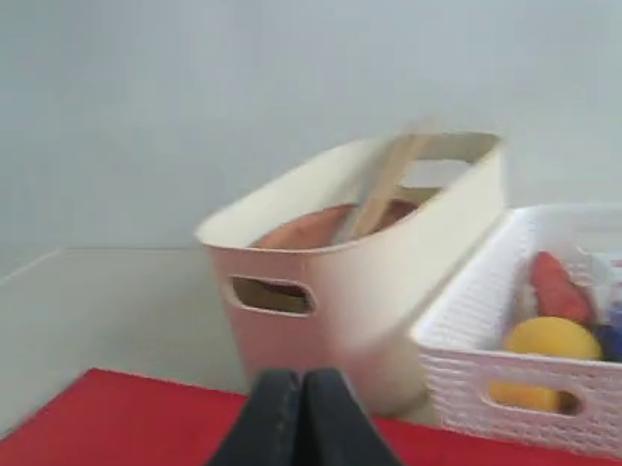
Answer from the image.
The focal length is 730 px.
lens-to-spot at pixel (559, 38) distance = 0.62 m
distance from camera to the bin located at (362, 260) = 0.47 m
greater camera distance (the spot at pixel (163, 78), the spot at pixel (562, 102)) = The spot at pixel (163, 78)
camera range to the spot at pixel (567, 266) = 0.59 m
